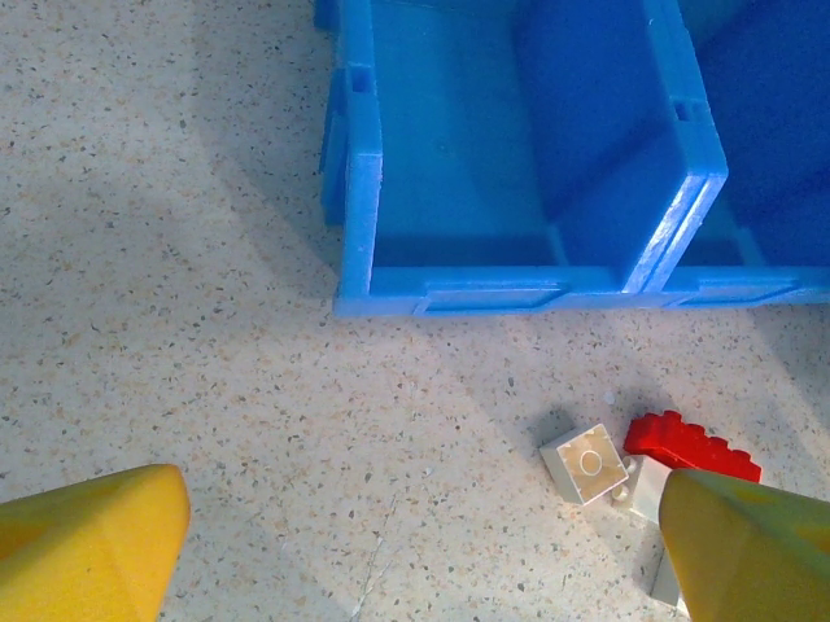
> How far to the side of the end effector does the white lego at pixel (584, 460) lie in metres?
0.084 to the right
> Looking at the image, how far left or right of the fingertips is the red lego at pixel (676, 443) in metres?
0.135 to the right
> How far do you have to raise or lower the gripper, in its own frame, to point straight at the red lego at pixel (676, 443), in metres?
0.112 down
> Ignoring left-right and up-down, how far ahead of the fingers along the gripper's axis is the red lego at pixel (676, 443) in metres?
0.141
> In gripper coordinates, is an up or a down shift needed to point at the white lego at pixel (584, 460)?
down
